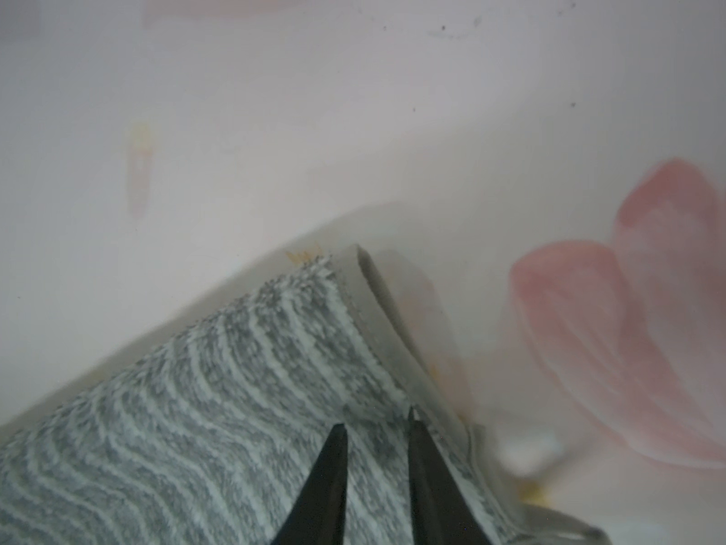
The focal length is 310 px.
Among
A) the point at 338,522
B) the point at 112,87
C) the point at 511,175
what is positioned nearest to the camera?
the point at 338,522

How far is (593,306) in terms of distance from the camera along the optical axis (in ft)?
0.33

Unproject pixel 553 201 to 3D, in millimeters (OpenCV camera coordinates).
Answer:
(64, -22, 99)

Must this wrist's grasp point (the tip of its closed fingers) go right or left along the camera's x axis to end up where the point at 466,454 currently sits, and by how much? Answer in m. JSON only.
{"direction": "right", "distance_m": 0.032}

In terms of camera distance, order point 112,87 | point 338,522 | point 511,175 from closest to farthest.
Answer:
point 338,522, point 511,175, point 112,87

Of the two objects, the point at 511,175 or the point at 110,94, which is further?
the point at 110,94

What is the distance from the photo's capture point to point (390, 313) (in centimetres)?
11.3

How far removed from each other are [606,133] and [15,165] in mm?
228

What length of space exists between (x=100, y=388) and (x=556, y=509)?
0.587 feet

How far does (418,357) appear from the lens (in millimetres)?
113

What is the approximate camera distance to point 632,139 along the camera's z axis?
9.4 centimetres

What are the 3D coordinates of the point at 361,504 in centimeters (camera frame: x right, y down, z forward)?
(0.0, 8.0, 11.5)

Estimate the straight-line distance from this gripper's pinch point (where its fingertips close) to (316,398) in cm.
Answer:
2.5

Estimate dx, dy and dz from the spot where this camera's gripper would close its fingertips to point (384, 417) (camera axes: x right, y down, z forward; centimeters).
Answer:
(0.3, -0.2, 1.1)

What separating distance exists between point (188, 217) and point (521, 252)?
0.12m

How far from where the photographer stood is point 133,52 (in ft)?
0.39

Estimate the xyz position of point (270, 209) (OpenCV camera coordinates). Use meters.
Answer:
(-0.035, -0.022, 0.116)

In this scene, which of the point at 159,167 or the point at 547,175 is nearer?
the point at 547,175

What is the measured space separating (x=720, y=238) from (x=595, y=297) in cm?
4.0

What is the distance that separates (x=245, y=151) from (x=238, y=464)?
4.34 inches

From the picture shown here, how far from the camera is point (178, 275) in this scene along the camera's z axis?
125 millimetres

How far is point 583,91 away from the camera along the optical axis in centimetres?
9.4

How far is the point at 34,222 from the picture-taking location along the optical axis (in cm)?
13.5

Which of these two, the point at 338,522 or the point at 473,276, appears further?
the point at 473,276

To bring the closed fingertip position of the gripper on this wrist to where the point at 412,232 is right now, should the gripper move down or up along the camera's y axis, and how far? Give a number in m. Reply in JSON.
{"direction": "up", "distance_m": 0.063}

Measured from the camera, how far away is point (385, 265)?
0.365ft
